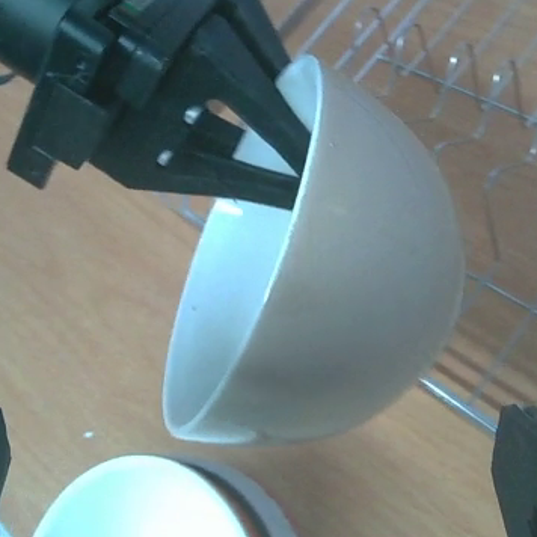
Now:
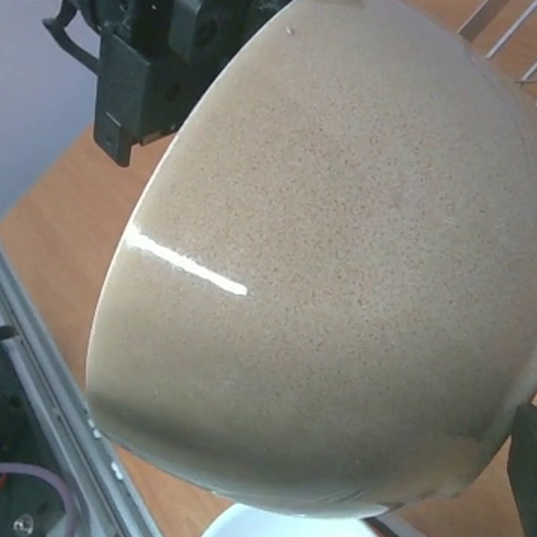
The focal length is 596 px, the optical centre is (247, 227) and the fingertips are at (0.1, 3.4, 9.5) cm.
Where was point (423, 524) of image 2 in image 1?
[249, 468]
